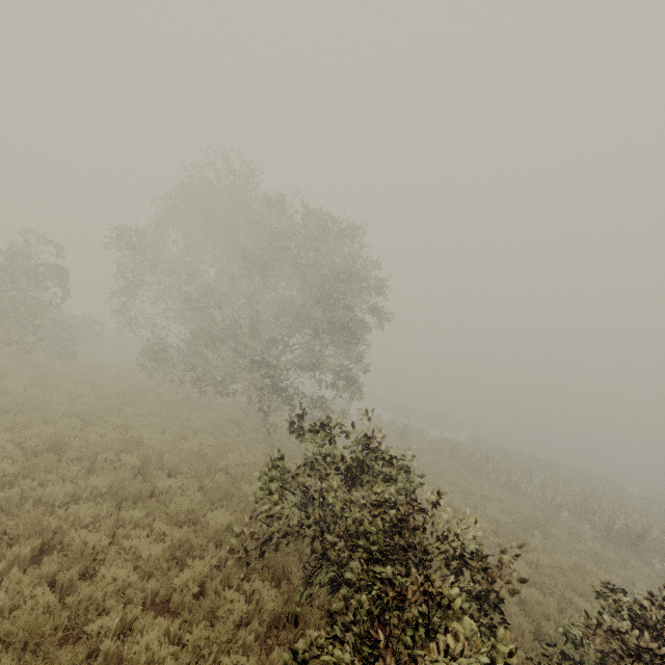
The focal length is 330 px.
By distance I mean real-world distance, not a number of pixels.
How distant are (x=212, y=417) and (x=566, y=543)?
1677 centimetres

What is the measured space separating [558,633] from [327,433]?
7.19 m

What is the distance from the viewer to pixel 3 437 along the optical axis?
866 cm

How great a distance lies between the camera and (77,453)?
29.8 feet

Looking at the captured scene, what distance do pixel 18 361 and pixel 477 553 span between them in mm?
20999

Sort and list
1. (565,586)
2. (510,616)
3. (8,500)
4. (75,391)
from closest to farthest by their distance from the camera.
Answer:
(8,500)
(510,616)
(565,586)
(75,391)

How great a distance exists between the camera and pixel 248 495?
9.37 m

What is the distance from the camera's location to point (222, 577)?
6441mm

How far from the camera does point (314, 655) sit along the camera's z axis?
3.40 meters

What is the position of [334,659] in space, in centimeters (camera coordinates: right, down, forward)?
(2, 323, 329)

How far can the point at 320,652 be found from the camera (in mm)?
3391

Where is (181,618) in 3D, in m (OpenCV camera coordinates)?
(-2.29, 4.33, 5.03)

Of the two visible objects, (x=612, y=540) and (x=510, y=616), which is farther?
(x=612, y=540)

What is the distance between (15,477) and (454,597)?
9.26 metres

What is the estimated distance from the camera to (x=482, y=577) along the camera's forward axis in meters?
4.71

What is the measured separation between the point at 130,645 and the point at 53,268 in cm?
1792

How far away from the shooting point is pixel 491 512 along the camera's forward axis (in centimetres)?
1407

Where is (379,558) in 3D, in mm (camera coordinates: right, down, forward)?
(713, 3409, 5016)

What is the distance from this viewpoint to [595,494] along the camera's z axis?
21.4 metres

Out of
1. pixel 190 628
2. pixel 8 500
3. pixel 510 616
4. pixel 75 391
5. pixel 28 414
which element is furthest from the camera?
pixel 75 391

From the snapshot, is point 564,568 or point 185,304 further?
point 185,304

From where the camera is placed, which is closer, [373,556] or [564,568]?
[373,556]

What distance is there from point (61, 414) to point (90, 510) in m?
7.05
